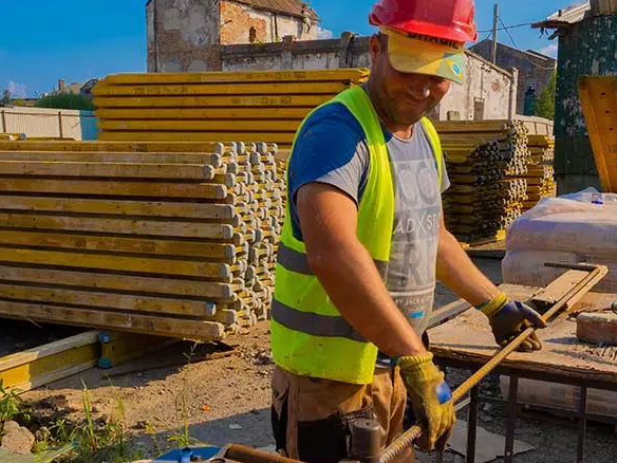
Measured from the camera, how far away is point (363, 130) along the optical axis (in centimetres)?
231

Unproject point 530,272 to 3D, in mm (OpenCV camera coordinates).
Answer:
(1464, 270, 5519)

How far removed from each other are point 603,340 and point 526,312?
431 millimetres

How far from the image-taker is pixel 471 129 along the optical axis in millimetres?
14518

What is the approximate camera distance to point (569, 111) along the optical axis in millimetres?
10527

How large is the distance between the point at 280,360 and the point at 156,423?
3392 mm

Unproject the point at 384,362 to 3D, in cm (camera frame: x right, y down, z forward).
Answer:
(24, 41, 262)

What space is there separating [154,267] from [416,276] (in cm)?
431

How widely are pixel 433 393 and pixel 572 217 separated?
3.85m

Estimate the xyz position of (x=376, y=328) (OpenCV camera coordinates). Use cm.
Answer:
(17, 24, 205)

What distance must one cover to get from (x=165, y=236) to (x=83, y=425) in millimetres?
1683

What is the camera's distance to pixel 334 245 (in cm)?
206

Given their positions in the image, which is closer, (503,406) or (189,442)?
(189,442)

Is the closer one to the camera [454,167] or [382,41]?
[382,41]

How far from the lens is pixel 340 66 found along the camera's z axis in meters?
23.9

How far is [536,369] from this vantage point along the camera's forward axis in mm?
2924

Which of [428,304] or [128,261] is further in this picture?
[128,261]

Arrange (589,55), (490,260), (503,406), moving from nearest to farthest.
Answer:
(503,406) < (589,55) < (490,260)

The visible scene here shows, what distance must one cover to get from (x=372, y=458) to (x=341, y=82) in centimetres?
874

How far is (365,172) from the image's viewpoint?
2295 millimetres

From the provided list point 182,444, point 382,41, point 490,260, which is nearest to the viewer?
point 382,41

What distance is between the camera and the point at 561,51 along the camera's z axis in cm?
1054

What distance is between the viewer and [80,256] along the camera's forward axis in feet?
22.4
